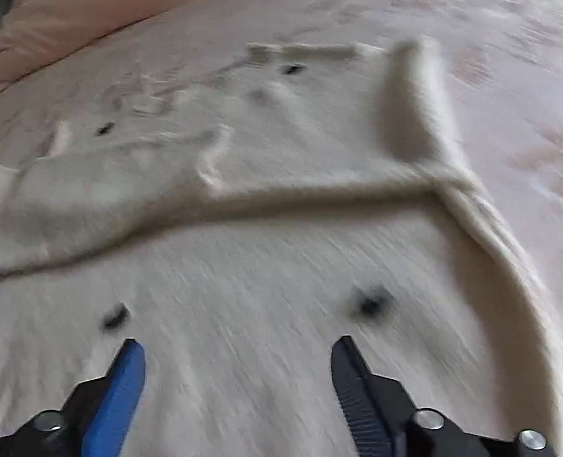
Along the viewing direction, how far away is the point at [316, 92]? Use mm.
about 326 mm
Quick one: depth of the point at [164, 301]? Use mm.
about 227 mm
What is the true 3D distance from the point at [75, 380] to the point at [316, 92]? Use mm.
about 301 mm
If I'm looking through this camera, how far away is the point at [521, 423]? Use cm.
about 13.6 cm
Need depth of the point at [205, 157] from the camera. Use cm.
about 30.7 cm
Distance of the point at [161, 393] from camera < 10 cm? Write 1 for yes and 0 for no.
0
